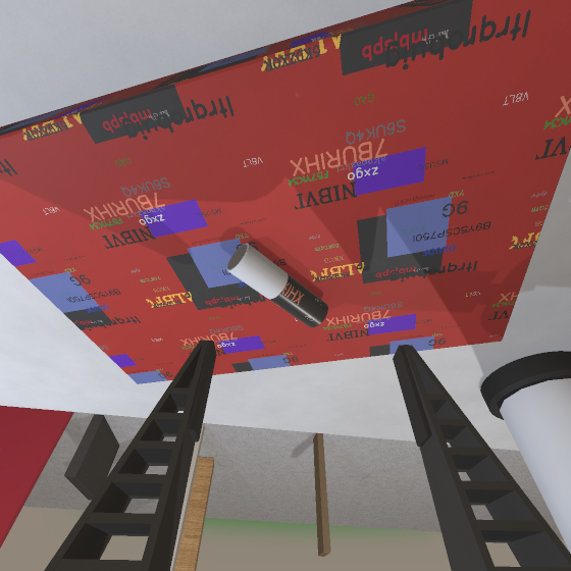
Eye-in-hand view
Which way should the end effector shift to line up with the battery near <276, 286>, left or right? Easy: left.
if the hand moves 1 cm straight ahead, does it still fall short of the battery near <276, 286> yes
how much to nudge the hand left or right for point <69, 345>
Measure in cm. Just about 19.0 cm left.
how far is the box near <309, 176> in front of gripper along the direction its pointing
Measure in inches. Looks like 1.4 in.
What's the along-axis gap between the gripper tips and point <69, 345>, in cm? 8.0 cm along the approach axis.
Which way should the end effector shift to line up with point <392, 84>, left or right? Looks like right.
